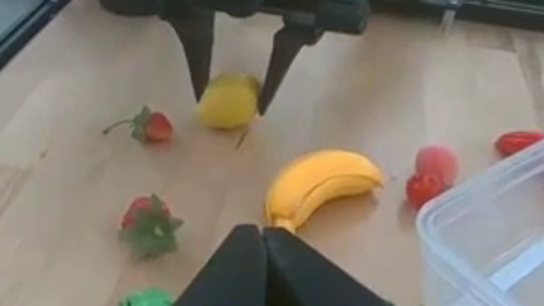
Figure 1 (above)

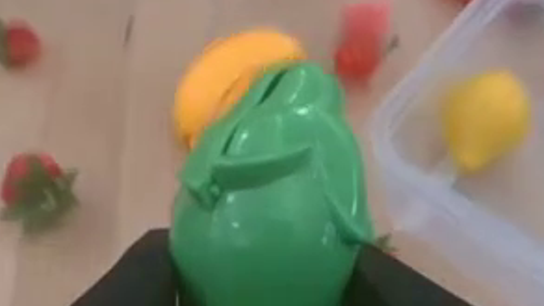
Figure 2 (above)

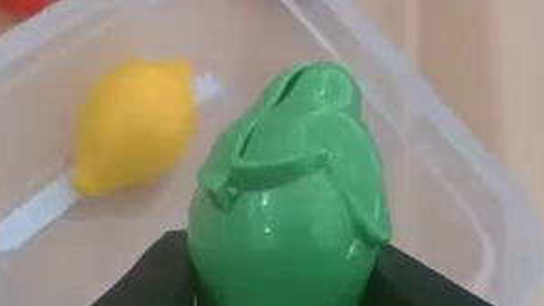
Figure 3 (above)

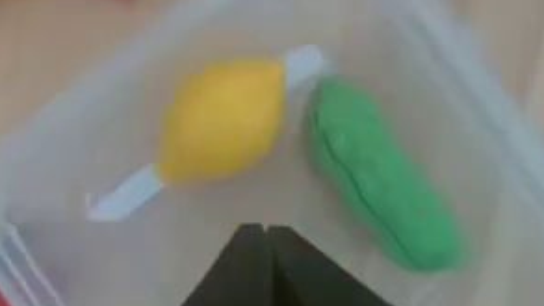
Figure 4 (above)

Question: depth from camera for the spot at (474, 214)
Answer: 267 mm.

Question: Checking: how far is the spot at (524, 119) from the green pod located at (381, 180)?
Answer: 77 mm.

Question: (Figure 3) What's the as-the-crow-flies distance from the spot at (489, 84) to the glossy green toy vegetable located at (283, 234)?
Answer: 278 mm.

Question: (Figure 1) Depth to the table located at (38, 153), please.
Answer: 442 mm.

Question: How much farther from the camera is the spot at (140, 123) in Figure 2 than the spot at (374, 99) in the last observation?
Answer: 76 mm.

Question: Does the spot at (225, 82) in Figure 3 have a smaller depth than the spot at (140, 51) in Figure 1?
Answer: Yes.

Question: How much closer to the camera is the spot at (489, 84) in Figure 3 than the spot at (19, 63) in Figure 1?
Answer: 203 mm.

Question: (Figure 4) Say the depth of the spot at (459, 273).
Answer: 266 mm.

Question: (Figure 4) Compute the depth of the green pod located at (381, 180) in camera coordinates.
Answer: 236 mm.

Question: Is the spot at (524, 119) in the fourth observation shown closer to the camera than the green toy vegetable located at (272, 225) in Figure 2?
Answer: No.

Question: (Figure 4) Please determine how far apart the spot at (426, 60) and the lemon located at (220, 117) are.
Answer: 100 mm.

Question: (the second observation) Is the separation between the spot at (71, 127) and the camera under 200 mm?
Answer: No.

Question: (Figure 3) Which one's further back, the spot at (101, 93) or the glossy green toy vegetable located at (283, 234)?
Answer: The spot at (101, 93).

